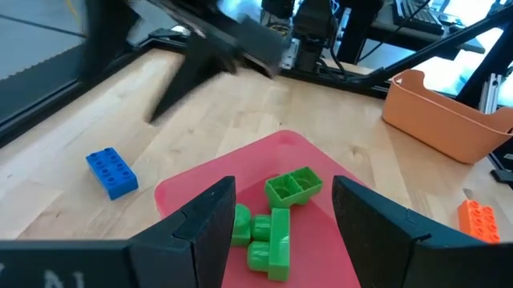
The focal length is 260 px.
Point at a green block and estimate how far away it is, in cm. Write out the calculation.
Pixel: (291, 188)
Endpoints: (267, 198), (321, 180)
Span in pixels = √((321 − 267)² + (198 − 180)²) = 57 px
Real span ≈ 6.8 cm
Distance = focal length × real span ÷ span in pixels = 260 × 6.8 ÷ 57 = 31.0 cm
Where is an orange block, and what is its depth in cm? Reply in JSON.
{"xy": [476, 218], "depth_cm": 31.9}
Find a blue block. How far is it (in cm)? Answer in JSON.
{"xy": [116, 177], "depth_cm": 29.0}
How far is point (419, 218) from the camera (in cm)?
6.8
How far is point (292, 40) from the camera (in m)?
0.597
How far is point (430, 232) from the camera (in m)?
0.061
